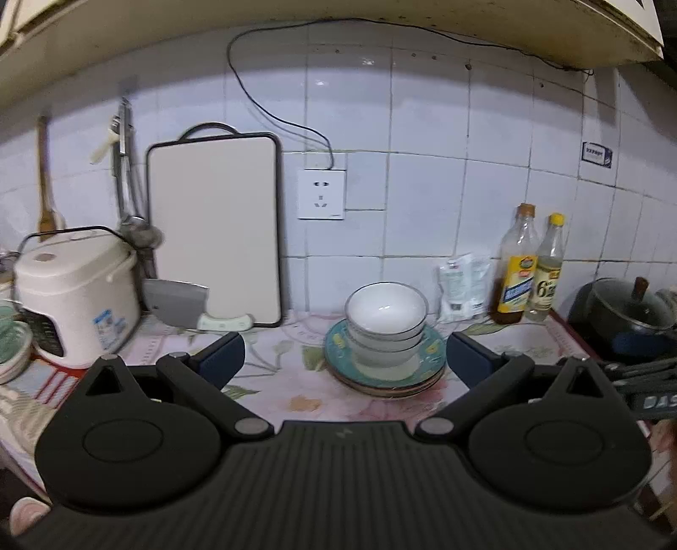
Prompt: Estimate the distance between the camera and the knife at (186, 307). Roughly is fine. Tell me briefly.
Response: The knife at (186, 307) sits 579 millimeters from the camera.

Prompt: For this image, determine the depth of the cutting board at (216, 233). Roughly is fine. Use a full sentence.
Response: Measured from the camera, the cutting board at (216, 233) is 557 millimeters away.

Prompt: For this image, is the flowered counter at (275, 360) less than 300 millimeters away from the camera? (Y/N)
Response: N

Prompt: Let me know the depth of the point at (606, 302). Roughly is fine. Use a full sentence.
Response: The photo places the point at (606, 302) at a depth of 496 millimeters.

